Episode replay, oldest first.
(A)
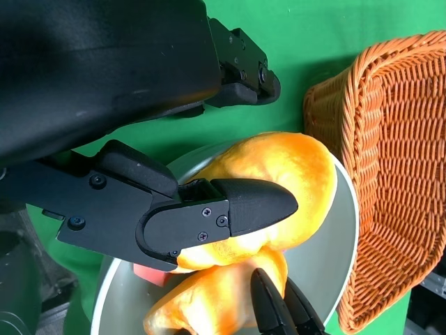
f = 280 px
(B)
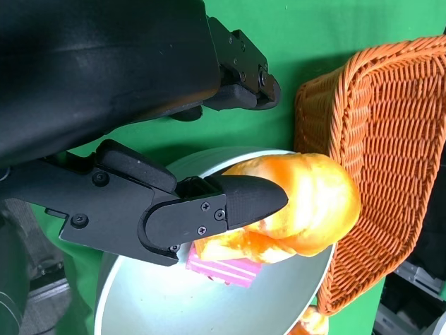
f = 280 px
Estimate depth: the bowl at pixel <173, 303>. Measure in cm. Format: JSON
{"result_cm": 26.9}
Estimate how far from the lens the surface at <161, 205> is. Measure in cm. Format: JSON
{"result_cm": 11.4}
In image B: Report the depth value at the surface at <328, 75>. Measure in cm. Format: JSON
{"result_cm": 25.0}
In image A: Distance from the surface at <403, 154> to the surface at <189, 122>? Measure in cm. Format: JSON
{"result_cm": 27.7}
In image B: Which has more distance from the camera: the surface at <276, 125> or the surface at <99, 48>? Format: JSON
{"result": "surface at <276, 125>"}
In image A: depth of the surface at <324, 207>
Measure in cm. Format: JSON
{"result_cm": 16.4}
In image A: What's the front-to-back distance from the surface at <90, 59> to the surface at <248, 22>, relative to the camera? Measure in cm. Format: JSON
{"result_cm": 16.5}
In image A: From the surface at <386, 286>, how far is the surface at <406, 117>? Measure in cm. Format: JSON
{"result_cm": 20.4}
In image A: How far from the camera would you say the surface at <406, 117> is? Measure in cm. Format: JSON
{"result_cm": 32.3}
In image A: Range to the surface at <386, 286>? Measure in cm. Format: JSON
{"result_cm": 32.6}
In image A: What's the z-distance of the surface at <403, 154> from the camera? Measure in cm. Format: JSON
{"result_cm": 33.8}
